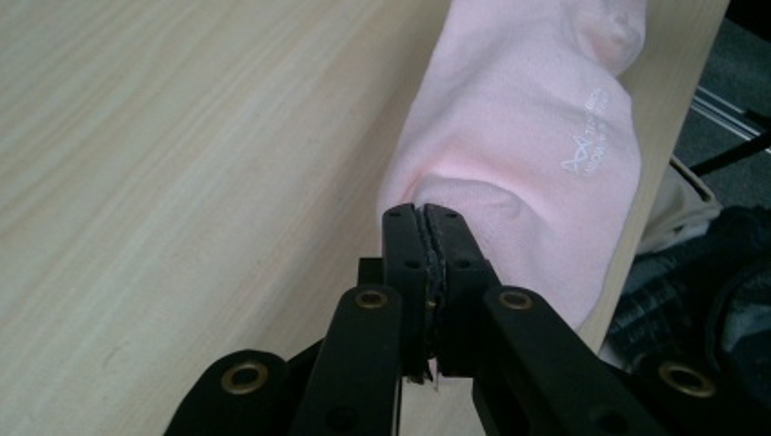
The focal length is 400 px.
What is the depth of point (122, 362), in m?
0.157
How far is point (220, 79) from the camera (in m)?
0.206
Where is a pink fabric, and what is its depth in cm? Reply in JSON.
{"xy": [535, 137], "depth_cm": 11.6}
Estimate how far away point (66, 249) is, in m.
0.168
